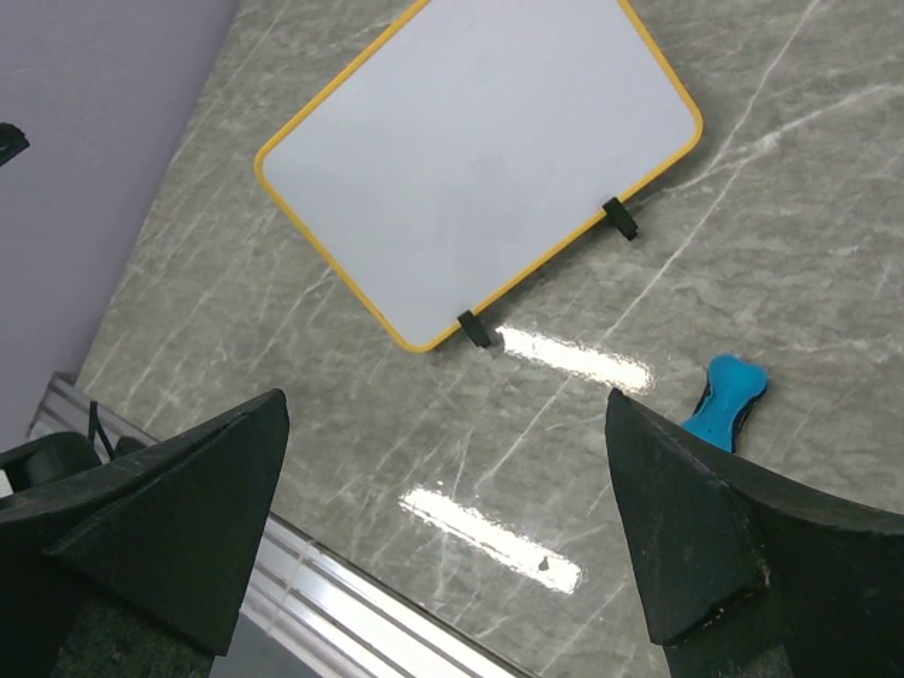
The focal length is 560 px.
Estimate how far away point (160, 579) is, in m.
0.088
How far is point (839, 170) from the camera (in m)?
0.392
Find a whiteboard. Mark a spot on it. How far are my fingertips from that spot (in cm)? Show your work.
Where the fingertips would meet: at (443, 405), depth ≈ 14.9 cm
Whiteboard: at (472, 141), depth ≈ 42.3 cm
Ahead = object depth − fingertip depth = 42.3 − 14.9 = 27.4 cm
Right of the fingertips ≈ 1.2 cm
Down from the fingertips ≈ -16.7 cm
Distance = √(ahead² + right² + down²) = √(27.4² + 1.2² + (-16.7)²) = 32.1 cm
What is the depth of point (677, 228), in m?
0.433
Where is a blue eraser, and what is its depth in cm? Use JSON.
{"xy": [736, 382], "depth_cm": 36.7}
